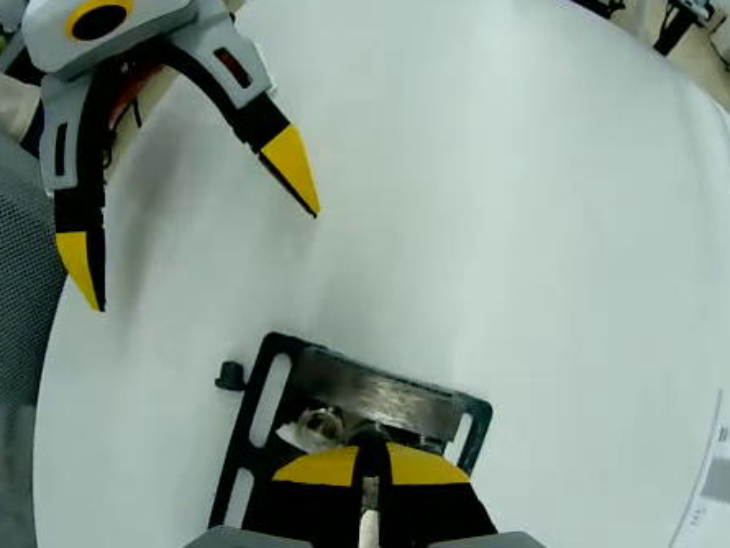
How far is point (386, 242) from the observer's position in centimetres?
20.9

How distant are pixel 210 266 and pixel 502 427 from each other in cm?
20.5

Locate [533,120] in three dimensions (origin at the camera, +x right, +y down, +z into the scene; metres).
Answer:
(0.135, -0.123, 0.235)

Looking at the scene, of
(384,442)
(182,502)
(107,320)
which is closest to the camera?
(384,442)

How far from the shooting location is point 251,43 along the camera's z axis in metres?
0.136

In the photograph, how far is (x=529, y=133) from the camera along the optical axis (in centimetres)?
23.2

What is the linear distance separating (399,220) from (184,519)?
24.3 centimetres

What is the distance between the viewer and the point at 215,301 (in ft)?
0.652

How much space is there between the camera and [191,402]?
0.183 meters

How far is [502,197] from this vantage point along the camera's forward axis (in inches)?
8.55

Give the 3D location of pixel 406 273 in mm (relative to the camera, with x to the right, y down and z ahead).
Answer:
(24, 0, 204)

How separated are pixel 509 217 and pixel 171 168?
24.3 centimetres

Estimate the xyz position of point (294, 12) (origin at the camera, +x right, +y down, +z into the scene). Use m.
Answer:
(-0.069, -0.261, 0.269)

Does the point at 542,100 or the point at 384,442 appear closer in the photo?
the point at 384,442

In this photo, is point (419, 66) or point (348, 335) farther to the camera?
point (419, 66)

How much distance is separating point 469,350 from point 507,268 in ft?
0.187

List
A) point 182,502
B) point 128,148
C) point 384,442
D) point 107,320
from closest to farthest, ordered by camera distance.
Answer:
1. point 384,442
2. point 182,502
3. point 107,320
4. point 128,148

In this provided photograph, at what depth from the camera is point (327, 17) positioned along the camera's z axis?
0.871 feet

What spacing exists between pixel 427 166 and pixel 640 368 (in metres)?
0.215

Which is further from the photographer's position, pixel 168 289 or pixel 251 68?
pixel 168 289

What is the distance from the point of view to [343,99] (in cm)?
23.6

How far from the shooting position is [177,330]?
0.194 m

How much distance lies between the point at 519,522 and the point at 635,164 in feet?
0.989
